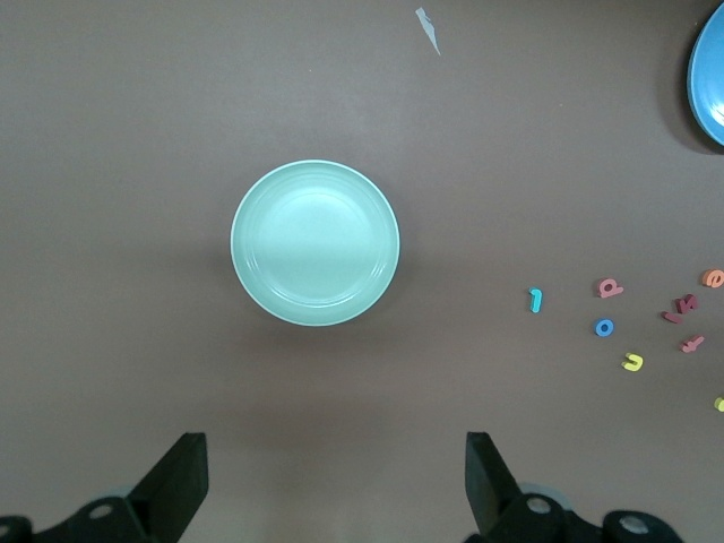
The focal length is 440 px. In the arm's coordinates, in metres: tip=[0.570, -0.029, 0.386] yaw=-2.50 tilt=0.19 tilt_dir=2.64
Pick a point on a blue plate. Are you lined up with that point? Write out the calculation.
Blue plate: at (315, 234)
Where the gripper would land: (331, 247)
Offset right in the image: about -0.019 m
Offset up in the image: about 0.016 m
Image right, in the arm's axes = (cos(yaw), sin(yaw)) = (cos(-2.50), sin(-2.50)) = (-0.801, -0.598)
Image up, in the arm's axes = (-sin(yaw), cos(yaw)) = (0.598, -0.801)
Move = offset right * image right + offset up * image up = -0.019 * (-0.801, -0.598) + 0.016 * (0.598, -0.801) = (0.025, -0.001) m
New position = tip + move = (0.570, -0.029) + (0.025, -0.001) = (0.595, -0.030) m
Length of the move = sqrt(0.025^2 + (-0.001)^2) = 0.025 m
Lined up (within 0.02 m)? 0.025 >= 0.02, so no
